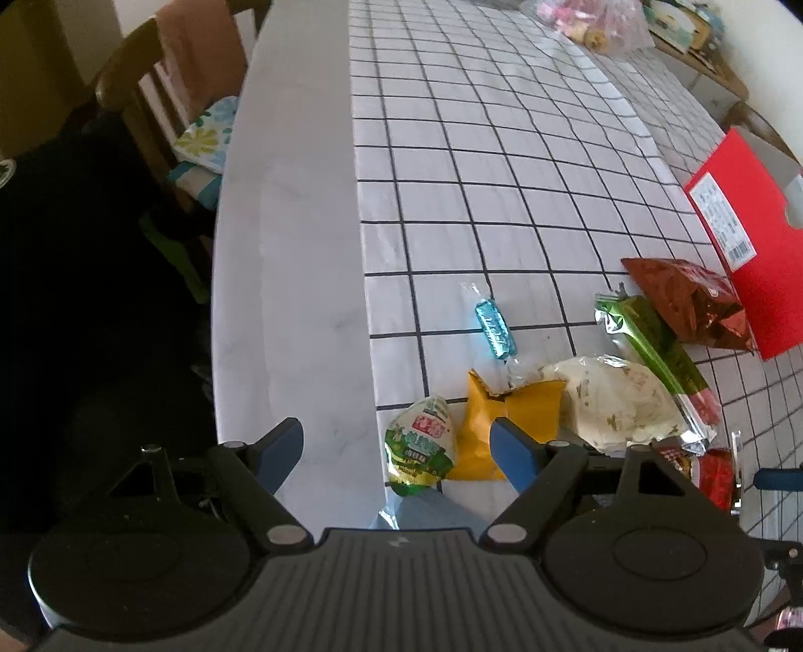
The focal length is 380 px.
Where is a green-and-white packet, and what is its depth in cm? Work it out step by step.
Position in the image: (422, 447)
Edge pixels: (384, 450), (455, 443)
Apparent span = √((455 - 384)² + (450 - 443)²) = 71 px
Real span ≈ 3.3 cm
Depth = focal length · real span / apparent span = 380 · 3.3 / 71 = 17.7 cm
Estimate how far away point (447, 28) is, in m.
0.376
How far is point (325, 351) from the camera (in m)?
0.194
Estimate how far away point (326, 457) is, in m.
0.174
